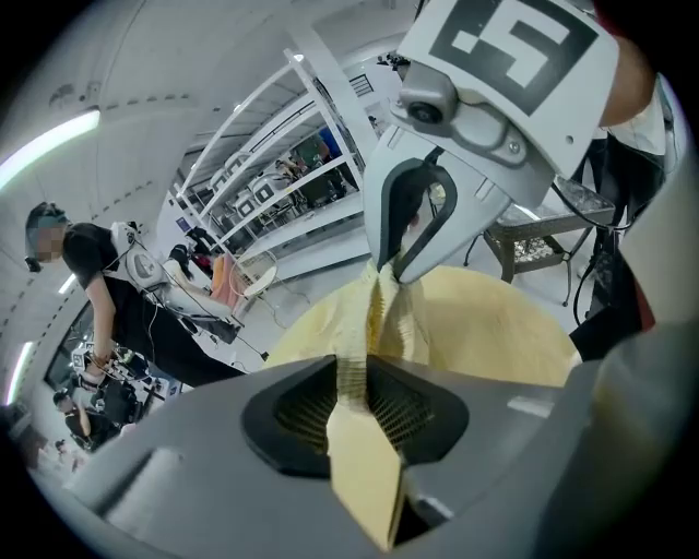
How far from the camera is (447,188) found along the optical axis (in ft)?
0.285

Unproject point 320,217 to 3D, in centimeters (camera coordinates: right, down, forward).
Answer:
(-29.6, -61.4, 166.3)

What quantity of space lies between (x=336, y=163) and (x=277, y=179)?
800 millimetres

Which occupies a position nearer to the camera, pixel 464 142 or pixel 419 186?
pixel 464 142

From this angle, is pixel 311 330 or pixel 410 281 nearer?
pixel 410 281

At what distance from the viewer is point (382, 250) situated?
128mm

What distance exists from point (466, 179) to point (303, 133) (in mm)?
1912

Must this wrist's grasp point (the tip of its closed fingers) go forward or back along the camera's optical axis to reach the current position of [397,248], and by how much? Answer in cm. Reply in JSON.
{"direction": "forward", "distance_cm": 2.9}

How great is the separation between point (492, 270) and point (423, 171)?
141.0 centimetres

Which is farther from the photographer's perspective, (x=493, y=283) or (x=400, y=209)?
(x=493, y=283)

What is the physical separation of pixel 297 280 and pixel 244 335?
42.18 inches

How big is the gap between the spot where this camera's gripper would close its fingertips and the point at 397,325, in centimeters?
4.2

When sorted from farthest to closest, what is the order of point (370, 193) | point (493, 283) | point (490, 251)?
point (490, 251) > point (493, 283) > point (370, 193)

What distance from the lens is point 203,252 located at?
12.497 feet

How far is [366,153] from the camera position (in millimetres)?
1406

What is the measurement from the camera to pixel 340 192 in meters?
2.106

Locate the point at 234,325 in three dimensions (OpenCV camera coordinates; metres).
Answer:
(-1.751, 0.768, 2.165)

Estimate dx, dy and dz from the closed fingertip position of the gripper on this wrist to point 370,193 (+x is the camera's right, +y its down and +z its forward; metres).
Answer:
(0.008, -0.114, 0.003)

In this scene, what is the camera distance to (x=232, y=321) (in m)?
2.315

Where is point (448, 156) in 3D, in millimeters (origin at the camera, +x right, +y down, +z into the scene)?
(60, -72, 76)

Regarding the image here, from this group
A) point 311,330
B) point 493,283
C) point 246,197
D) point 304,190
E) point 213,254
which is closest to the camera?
point 493,283

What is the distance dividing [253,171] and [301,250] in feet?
4.074

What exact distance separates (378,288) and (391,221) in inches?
2.12

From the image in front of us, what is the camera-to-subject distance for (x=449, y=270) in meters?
0.328

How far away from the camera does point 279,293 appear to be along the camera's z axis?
2.271 meters

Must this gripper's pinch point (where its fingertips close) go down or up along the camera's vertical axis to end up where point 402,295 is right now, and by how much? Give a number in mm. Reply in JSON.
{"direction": "up", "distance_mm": 37}

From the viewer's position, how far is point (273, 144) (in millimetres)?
1118
